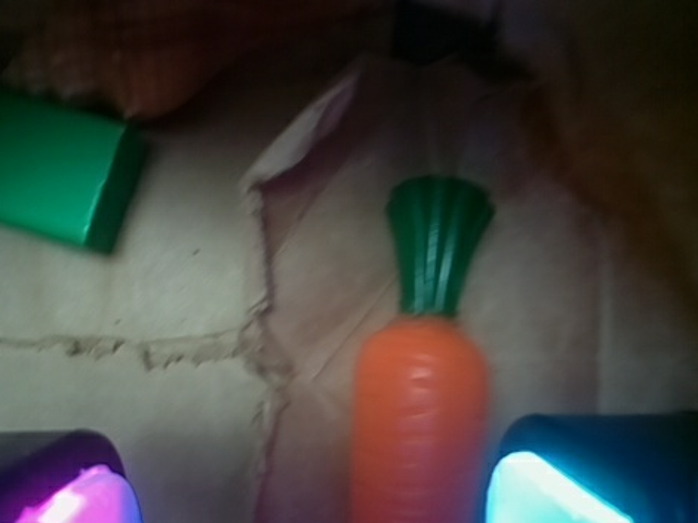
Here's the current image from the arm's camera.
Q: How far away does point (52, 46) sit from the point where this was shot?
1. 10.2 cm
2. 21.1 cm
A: 1. 10.2 cm
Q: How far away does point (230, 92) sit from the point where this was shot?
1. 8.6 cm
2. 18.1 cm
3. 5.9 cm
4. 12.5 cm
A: 4. 12.5 cm
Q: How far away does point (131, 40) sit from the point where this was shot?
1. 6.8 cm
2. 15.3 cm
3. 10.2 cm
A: 3. 10.2 cm
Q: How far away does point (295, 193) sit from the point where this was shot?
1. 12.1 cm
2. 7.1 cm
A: 1. 12.1 cm
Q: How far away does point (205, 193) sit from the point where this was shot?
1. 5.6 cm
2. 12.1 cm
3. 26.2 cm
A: 2. 12.1 cm
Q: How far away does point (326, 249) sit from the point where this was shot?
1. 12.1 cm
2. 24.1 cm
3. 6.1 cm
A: 1. 12.1 cm
